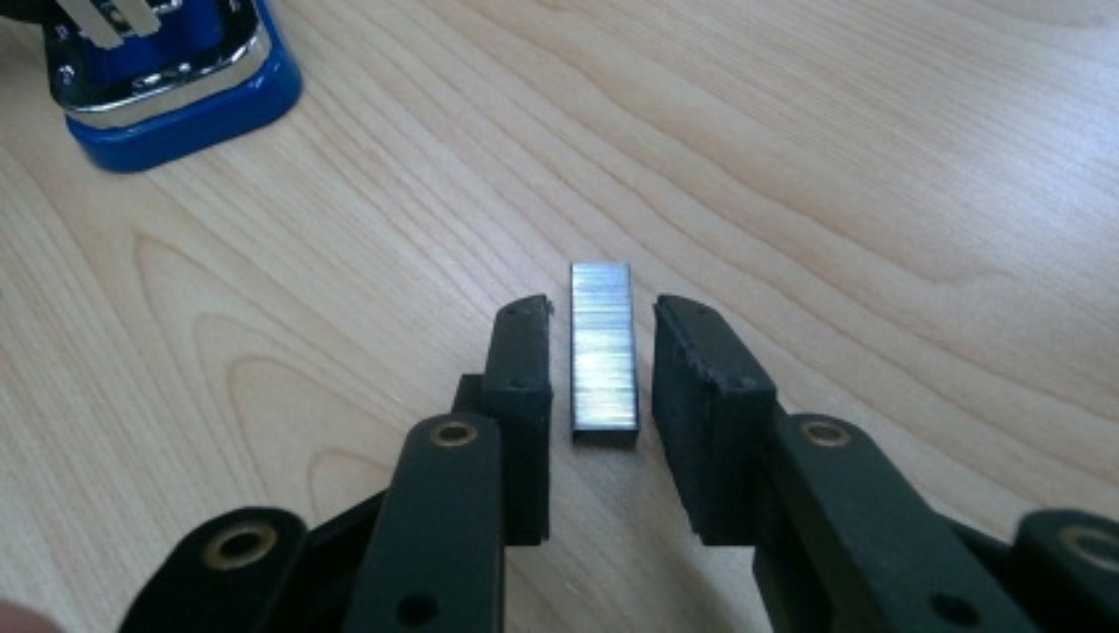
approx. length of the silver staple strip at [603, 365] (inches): 1
